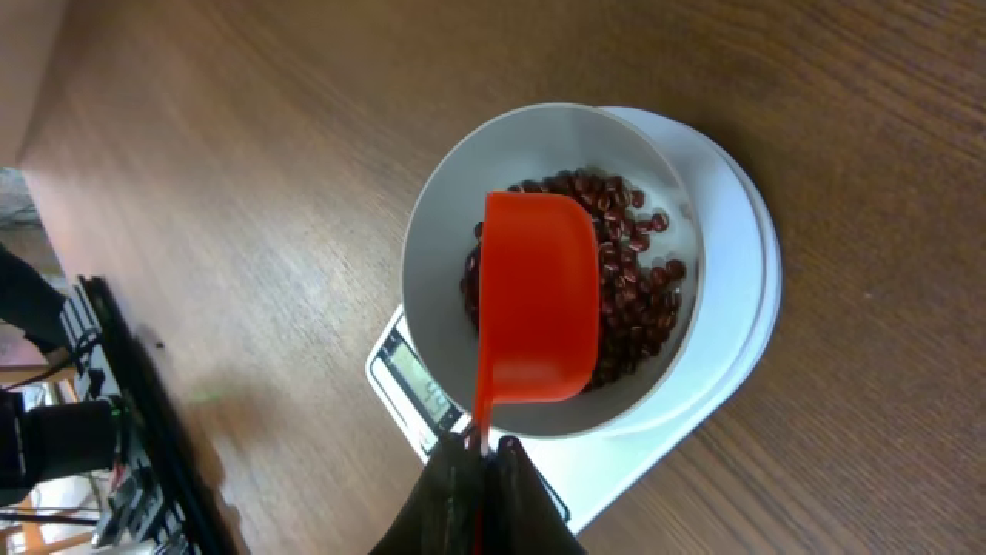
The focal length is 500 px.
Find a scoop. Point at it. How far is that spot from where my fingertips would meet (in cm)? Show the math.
Where the fingertips would meet: pixel (487, 460), depth ≈ 9.5 cm
Scoop: pixel (539, 267), depth ≈ 10.5 cm
Ahead = object depth - fingertip depth = 10.5 - 9.5 = 1.0 cm
Right of the fingertips ≈ 1.1 cm
Down from the fingertips ≈ -3.7 cm
Total distance = √(ahead² + right² + down²) = √(1.0² + 1.1² + (-3.7)²) = 4.0 cm
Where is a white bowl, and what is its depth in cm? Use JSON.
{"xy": [543, 139], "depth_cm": 19.9}
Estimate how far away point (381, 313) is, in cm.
33.4
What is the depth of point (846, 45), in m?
0.208
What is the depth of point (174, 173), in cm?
49.3
